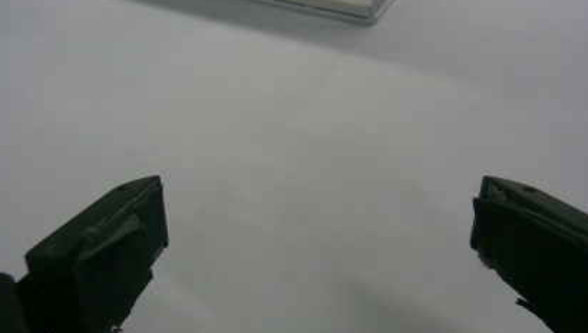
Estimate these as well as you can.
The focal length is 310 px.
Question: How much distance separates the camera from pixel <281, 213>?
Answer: ~6.6 inches.

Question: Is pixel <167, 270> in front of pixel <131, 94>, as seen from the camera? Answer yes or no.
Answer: Yes.

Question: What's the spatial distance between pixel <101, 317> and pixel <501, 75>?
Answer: ~10.0 inches.

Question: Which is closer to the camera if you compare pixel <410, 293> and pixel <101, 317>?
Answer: Pixel <101, 317>.

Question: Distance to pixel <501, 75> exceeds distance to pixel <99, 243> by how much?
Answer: ~6.1 inches.

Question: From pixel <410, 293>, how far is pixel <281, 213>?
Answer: ~2.8 inches.

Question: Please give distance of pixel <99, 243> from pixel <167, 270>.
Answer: ~4.0 inches.

